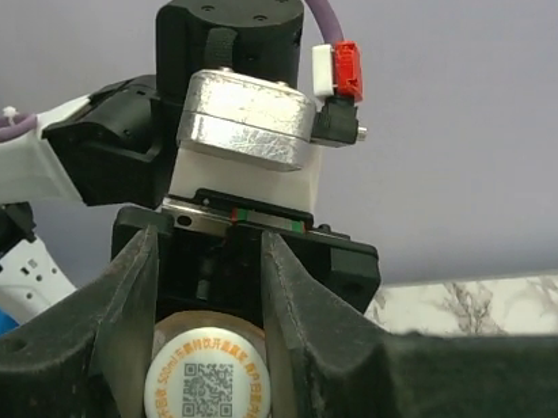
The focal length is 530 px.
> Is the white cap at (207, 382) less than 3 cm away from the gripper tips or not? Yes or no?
No
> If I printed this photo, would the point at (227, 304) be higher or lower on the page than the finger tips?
Lower
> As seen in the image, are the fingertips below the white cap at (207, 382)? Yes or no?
No
